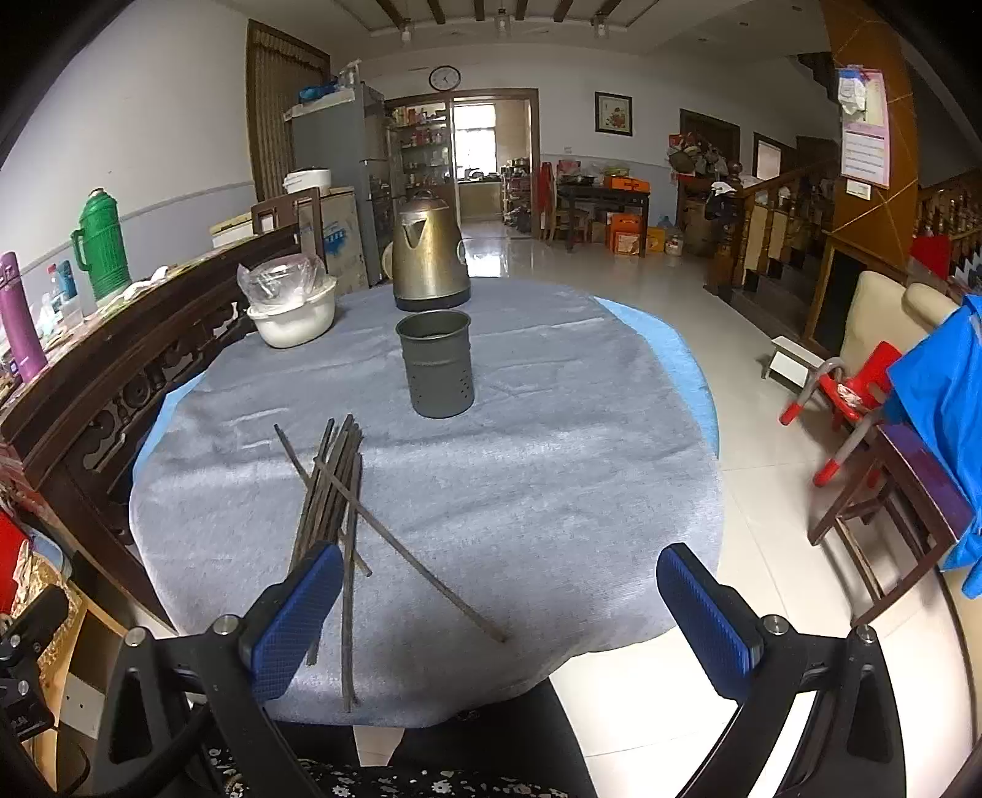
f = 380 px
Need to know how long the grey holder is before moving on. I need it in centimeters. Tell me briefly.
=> About 12.2 cm, I think.
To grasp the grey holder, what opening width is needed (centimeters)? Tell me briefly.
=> I'd estimate 6.9 cm.
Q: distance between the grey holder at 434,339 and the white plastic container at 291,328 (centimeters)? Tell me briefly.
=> roughly 37.8 cm
